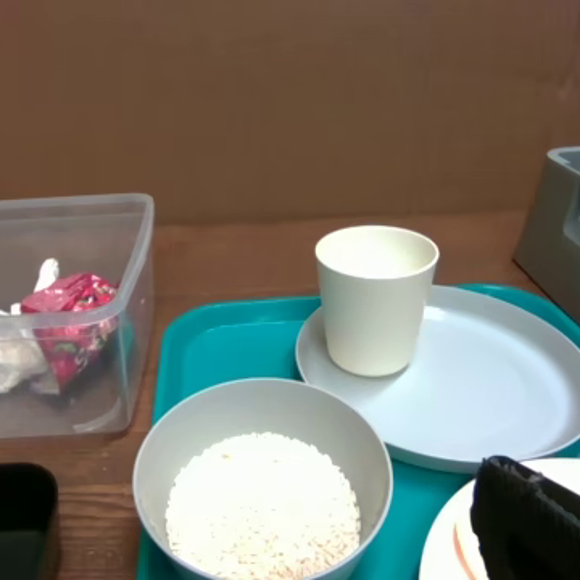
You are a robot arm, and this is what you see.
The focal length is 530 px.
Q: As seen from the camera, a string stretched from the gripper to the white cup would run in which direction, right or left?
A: right
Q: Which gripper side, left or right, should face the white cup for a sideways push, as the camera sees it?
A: right
